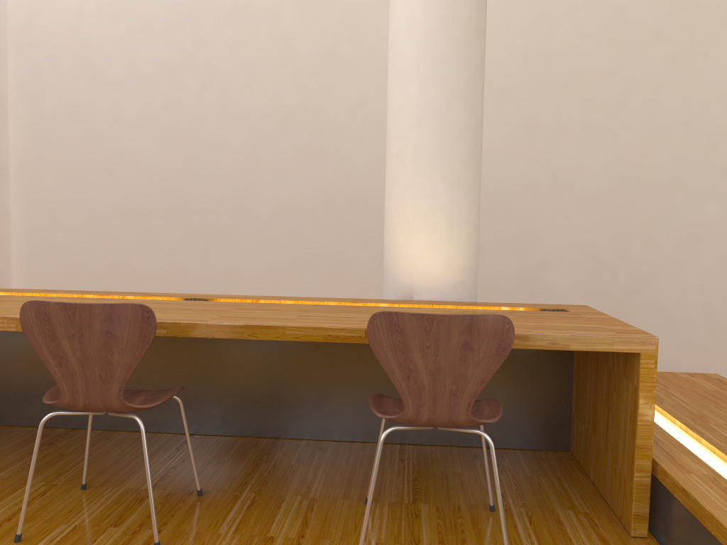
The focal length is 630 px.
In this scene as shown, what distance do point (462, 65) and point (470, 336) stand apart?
141 centimetres

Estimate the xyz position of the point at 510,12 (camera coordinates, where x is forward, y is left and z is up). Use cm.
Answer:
(423, -99, 175)

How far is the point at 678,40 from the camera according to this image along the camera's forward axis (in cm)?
416

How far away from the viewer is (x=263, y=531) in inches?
74.0

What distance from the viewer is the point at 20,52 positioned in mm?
4507

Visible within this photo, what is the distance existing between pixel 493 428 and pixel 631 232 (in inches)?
89.9

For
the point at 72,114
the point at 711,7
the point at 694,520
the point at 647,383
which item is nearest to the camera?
the point at 694,520

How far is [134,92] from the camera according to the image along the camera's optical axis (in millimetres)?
4464

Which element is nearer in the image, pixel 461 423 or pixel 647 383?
pixel 461 423

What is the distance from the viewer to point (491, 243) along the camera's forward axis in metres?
4.35

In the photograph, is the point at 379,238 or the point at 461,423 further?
the point at 379,238

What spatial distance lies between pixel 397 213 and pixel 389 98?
51 centimetres

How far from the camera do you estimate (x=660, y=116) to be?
13.8 ft

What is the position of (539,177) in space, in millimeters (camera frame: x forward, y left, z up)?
(4293, -1198, 651)

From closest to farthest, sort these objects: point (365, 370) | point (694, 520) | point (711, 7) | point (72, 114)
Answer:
point (694, 520) < point (365, 370) < point (711, 7) < point (72, 114)

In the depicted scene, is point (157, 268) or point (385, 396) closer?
point (385, 396)

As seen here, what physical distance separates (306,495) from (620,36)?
12.0 ft

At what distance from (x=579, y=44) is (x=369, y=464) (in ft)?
10.6

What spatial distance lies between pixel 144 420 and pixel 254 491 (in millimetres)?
823

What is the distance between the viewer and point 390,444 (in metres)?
2.65

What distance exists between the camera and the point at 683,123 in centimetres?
420

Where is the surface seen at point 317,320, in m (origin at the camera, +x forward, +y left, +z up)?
(2.02, 0.15, -0.15)

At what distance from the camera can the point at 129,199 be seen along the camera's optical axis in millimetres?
4522
